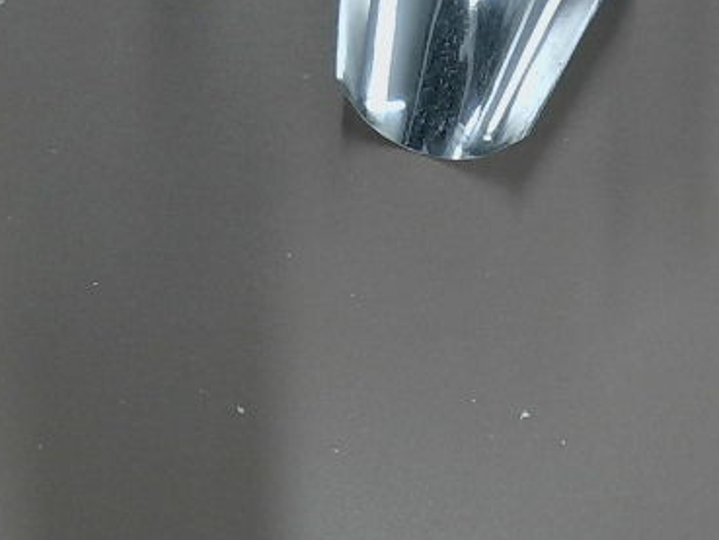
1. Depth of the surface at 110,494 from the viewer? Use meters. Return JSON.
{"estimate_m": 0.332}
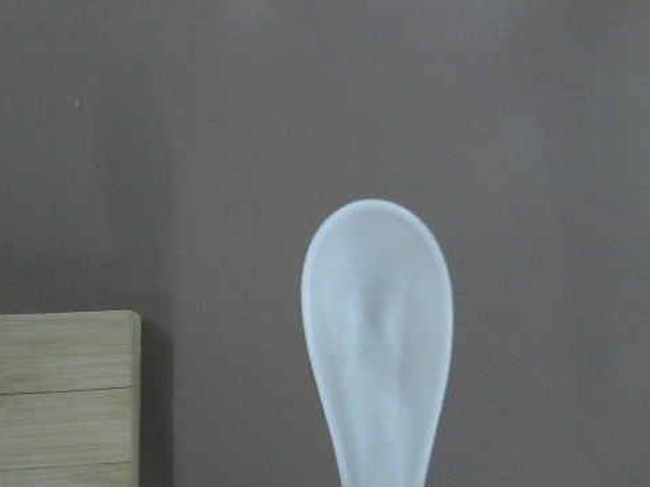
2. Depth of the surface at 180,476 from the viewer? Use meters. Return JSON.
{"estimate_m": 0.276}
